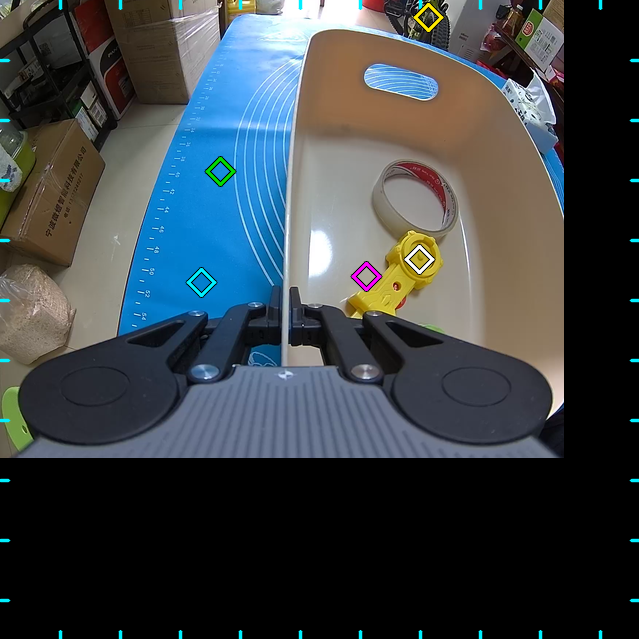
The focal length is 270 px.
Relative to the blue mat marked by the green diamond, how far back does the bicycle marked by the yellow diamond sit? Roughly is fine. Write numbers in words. Twenty-seven centimetres
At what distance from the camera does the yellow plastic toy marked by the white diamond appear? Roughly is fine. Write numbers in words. Twenty centimetres
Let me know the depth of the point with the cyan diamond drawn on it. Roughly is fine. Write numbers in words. Twenty-one centimetres
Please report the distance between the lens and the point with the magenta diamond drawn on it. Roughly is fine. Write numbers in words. Twenty-two centimetres
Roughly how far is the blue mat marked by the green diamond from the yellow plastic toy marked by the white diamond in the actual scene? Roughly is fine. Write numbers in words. Twenty centimetres
